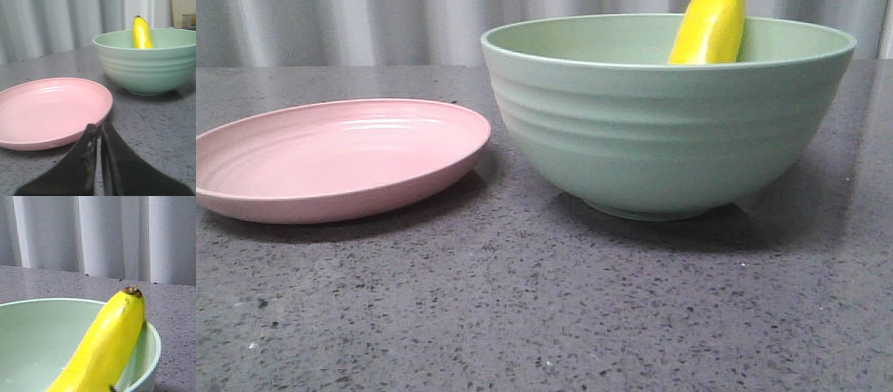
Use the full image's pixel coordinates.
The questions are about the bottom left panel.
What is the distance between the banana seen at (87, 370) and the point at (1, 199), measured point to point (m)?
0.581 metres
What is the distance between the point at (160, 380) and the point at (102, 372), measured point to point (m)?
0.129 metres
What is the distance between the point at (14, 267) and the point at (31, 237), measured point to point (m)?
0.083 metres
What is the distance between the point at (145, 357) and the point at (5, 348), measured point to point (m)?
0.144 metres
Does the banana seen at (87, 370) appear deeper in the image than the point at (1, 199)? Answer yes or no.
no
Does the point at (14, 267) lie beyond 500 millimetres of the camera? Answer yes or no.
yes
